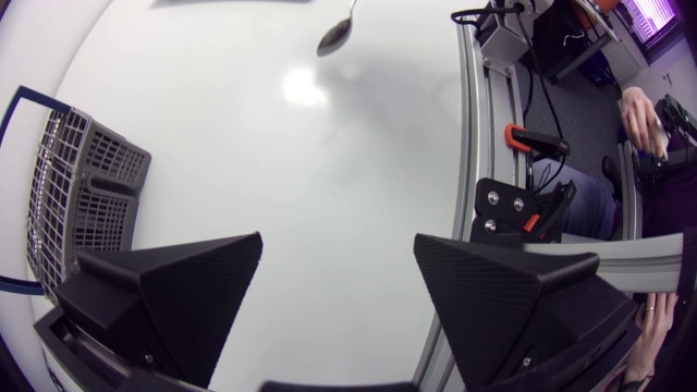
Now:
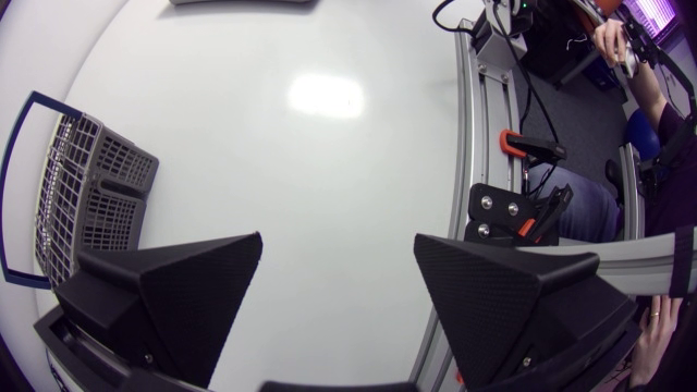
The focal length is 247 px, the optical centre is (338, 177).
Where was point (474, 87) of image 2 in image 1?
[478, 80]
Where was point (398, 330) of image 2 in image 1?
[401, 330]
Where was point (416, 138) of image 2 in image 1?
[419, 132]
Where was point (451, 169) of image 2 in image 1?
[454, 164]
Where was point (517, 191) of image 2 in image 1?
[522, 186]
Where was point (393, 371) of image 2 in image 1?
[395, 371]
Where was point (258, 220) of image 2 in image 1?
[255, 218]
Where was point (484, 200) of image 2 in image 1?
[490, 196]
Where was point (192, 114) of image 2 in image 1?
[185, 108]
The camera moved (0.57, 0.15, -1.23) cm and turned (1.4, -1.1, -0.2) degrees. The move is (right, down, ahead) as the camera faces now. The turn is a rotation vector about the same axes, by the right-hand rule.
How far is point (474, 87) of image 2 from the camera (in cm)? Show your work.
Same point in image 1: (478, 80)
Lens distortion: too large to triangulate
Estimated depth: about 26.7 cm
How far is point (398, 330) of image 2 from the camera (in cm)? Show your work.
Same point in image 1: (401, 330)
Lens distortion: too large to triangulate
Estimated depth: about 23.7 cm
